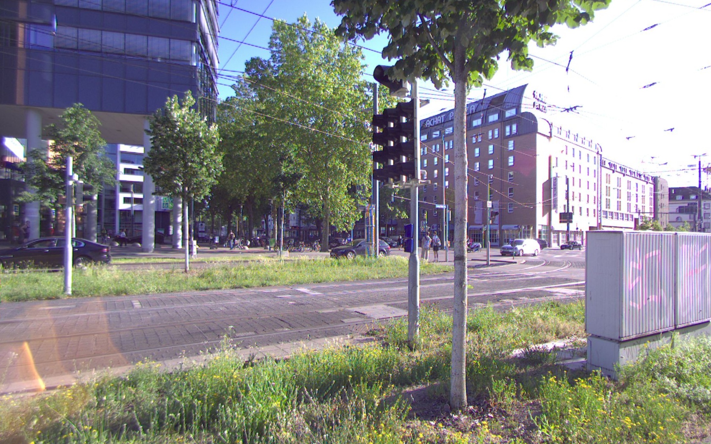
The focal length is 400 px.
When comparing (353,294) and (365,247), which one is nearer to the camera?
(353,294)

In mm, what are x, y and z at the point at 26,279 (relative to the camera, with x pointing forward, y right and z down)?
(11606, -9459, 1609)

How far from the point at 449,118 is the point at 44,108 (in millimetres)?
35813

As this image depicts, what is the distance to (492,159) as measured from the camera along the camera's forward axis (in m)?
75.3

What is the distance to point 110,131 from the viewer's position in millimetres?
35896

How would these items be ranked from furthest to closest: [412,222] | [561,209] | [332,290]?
[561,209] > [332,290] > [412,222]

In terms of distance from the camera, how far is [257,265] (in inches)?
656

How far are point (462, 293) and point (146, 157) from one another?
39.9 ft

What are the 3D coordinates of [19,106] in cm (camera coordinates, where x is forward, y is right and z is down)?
(2880, -2388, -793)

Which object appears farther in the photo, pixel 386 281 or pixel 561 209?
pixel 561 209

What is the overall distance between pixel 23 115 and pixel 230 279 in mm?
29945

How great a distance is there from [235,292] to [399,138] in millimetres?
7003

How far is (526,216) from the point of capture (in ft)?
227

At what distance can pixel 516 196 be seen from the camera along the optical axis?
71049 mm

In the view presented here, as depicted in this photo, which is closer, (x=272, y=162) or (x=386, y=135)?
(x=386, y=135)

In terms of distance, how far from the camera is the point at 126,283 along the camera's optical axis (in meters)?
10.9

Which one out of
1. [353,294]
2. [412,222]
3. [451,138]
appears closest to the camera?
[451,138]

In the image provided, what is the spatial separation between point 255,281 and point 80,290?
4510 mm

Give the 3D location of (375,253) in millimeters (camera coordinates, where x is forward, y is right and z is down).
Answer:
(21962, 1127, 1660)

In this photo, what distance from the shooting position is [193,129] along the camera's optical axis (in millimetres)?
14874

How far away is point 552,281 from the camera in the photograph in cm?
1378

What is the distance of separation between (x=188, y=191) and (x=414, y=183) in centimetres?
1108

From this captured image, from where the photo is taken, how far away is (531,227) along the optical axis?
68288 mm
